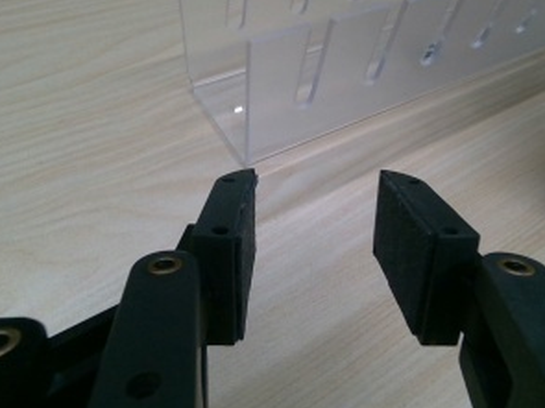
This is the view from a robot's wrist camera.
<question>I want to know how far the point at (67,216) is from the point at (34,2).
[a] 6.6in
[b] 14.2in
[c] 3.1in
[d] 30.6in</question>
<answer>a</answer>
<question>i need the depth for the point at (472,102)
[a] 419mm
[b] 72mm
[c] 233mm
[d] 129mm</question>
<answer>c</answer>
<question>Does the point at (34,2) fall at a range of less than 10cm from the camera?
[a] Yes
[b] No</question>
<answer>b</answer>
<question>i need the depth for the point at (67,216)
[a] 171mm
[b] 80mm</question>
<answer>a</answer>
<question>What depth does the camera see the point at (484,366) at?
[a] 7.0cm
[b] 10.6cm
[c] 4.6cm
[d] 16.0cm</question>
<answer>a</answer>
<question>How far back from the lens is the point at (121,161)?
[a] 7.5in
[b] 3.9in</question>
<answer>a</answer>
